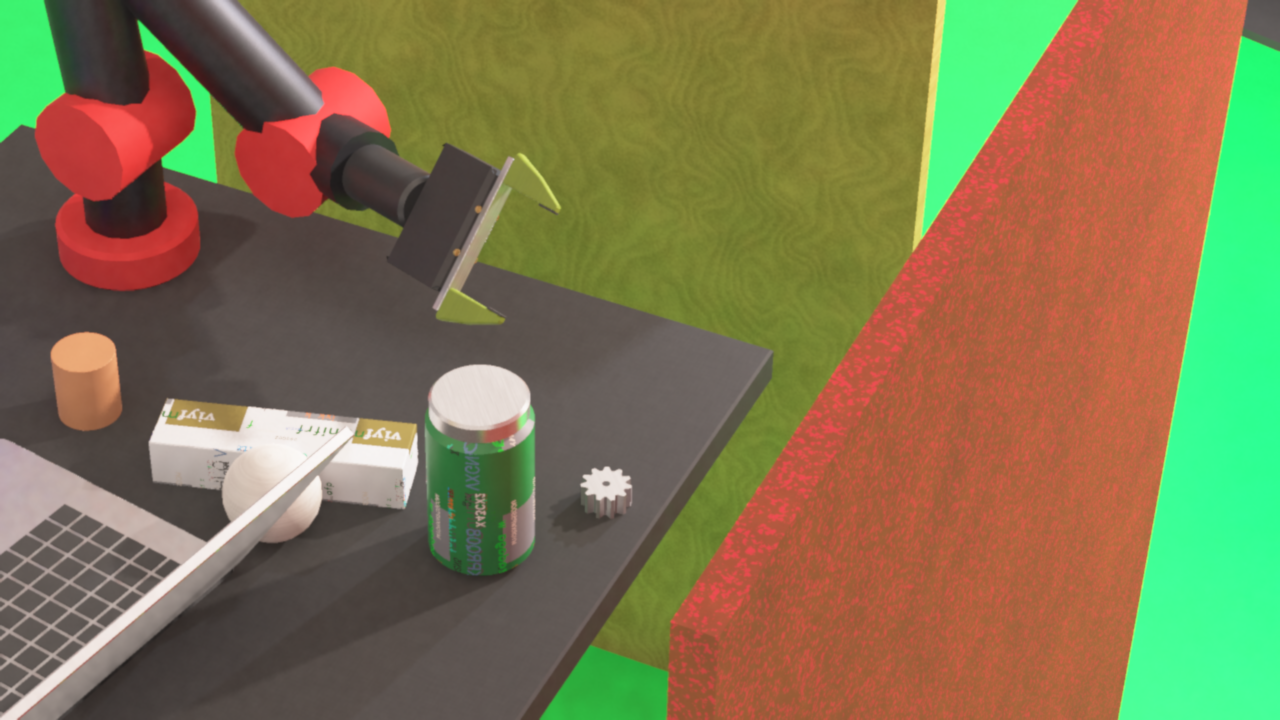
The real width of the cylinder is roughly 0.04 metres.
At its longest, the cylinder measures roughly 0.07 metres.
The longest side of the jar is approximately 0.14 metres.
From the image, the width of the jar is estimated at 0.07 metres.
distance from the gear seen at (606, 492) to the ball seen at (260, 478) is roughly 0.24 metres
